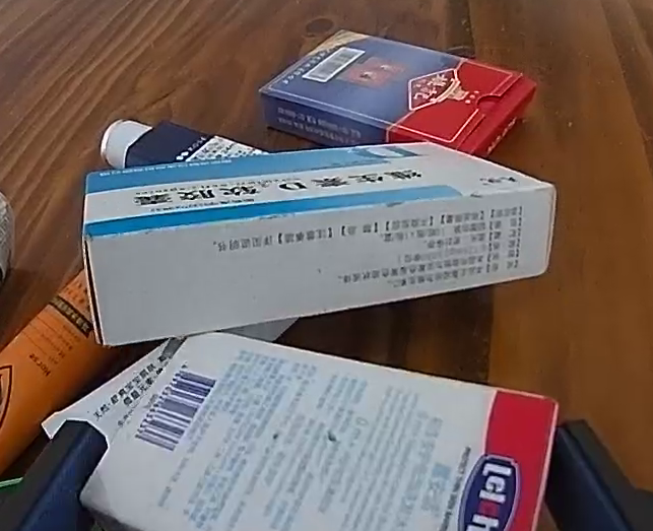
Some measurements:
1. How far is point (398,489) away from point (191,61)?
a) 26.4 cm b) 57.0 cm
a
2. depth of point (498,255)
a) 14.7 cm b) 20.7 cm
a
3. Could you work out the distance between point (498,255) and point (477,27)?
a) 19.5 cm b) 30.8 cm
a
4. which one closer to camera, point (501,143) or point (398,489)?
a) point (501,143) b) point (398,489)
b
